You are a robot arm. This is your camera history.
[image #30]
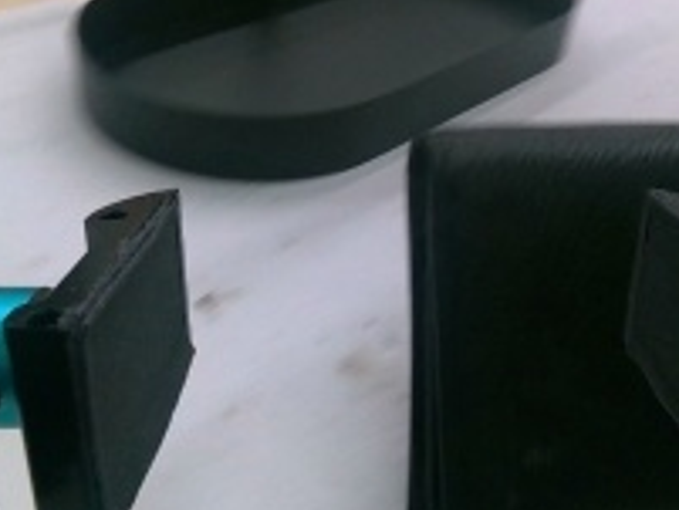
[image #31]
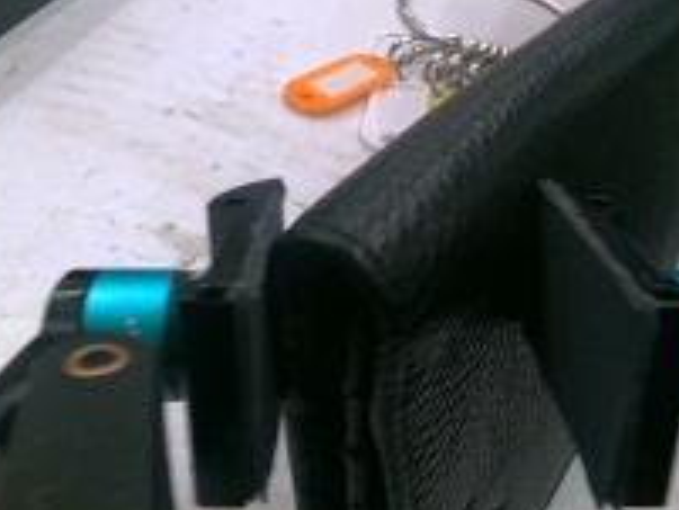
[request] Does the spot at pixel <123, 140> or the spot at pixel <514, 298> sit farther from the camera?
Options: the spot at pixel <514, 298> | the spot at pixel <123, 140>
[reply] the spot at pixel <123, 140>
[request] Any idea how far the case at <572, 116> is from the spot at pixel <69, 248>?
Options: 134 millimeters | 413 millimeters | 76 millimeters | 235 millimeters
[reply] 134 millimeters
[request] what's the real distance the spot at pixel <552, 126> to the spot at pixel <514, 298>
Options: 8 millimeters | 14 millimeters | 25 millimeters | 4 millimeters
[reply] 25 millimeters
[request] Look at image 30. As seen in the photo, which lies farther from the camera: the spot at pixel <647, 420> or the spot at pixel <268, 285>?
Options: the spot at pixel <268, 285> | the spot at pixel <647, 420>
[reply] the spot at pixel <268, 285>
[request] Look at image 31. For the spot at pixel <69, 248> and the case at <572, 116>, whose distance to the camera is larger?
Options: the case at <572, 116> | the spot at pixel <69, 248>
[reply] the spot at pixel <69, 248>
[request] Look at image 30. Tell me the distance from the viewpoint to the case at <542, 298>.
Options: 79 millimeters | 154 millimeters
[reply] 154 millimeters
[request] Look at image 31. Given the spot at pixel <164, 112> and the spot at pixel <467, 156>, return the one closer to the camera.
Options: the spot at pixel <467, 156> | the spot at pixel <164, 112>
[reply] the spot at pixel <467, 156>
